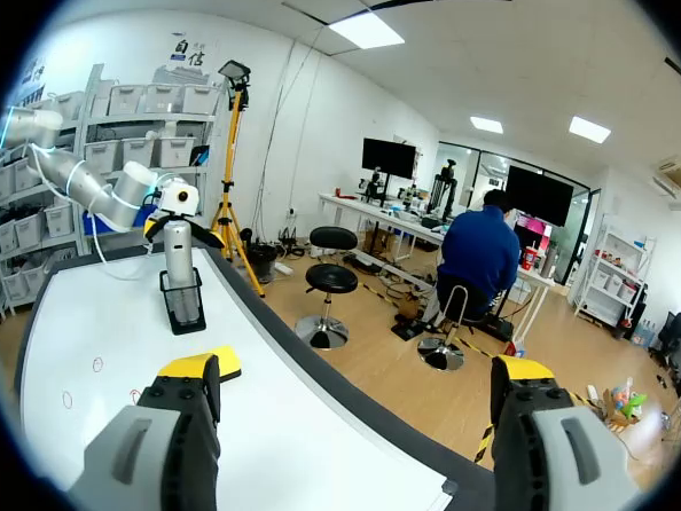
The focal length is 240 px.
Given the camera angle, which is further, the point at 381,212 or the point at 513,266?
the point at 381,212

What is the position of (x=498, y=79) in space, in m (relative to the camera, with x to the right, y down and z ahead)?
(1.808, -2.089, 1.809)

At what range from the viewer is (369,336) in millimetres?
1682

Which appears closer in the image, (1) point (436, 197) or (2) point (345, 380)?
(2) point (345, 380)

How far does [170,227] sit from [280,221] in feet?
9.05

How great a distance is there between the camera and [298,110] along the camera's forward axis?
2.54 metres

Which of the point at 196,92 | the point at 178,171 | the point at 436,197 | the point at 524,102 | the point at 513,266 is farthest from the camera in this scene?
the point at 436,197

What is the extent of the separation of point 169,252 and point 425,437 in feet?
1.61

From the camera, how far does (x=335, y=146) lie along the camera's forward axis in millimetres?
3159

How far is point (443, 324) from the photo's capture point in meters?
1.90

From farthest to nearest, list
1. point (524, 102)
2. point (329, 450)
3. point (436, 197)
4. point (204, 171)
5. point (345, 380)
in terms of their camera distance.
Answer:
point (436, 197) > point (524, 102) > point (204, 171) > point (345, 380) > point (329, 450)

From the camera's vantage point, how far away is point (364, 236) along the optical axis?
3909mm

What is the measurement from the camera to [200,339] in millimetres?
366

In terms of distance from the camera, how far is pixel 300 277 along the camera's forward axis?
7.682ft

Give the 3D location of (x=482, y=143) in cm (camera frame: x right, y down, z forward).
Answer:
(327.9, -264.4, 452.2)

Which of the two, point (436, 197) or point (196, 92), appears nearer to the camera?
point (196, 92)

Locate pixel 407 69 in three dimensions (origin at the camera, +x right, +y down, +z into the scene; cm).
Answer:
(84.2, -247.5, 241.1)

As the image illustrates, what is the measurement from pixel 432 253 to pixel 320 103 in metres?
2.97

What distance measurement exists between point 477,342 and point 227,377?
6.612 feet

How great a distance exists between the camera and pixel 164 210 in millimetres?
394

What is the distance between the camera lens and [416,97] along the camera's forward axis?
3.40 m

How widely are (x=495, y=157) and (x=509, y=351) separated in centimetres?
491.9

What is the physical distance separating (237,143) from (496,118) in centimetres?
397.8
